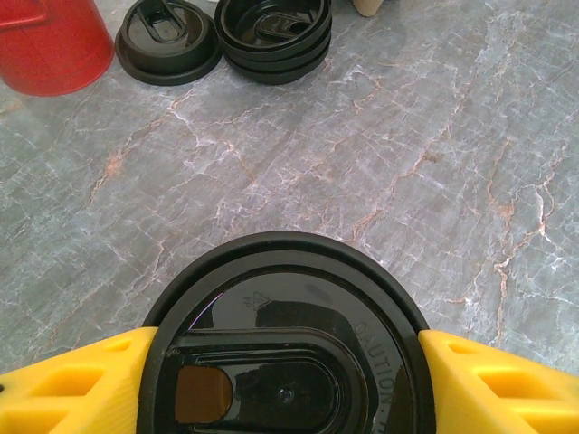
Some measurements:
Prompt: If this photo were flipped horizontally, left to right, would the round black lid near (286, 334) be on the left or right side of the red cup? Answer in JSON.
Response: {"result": "left"}

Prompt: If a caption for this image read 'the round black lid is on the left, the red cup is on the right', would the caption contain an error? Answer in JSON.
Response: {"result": "yes"}

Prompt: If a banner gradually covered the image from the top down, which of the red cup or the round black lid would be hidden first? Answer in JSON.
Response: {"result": "the red cup"}

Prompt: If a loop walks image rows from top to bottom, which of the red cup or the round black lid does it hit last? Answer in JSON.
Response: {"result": "the round black lid"}

